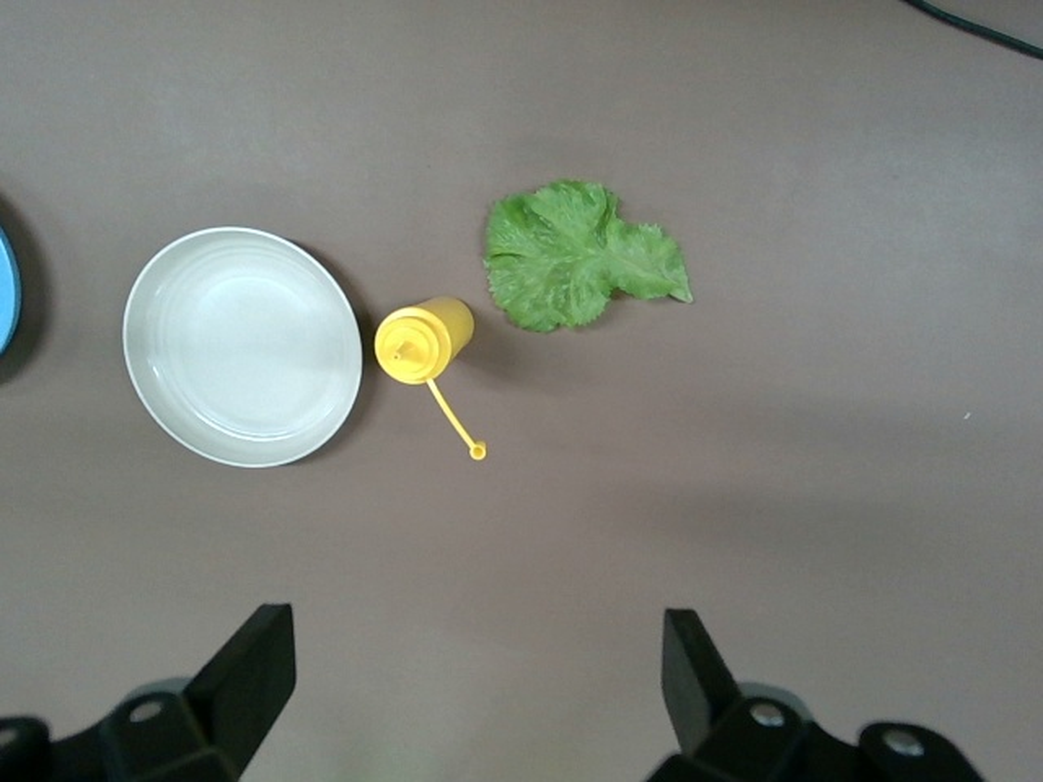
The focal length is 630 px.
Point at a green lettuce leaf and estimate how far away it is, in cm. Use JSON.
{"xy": [563, 251], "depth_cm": 49.7}
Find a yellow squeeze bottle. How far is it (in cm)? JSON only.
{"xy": [421, 338], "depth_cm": 37.7}
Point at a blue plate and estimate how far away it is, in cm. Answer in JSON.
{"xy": [8, 269], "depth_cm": 50.6}
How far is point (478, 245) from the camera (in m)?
0.511
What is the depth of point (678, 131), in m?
0.485
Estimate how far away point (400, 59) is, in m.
0.480
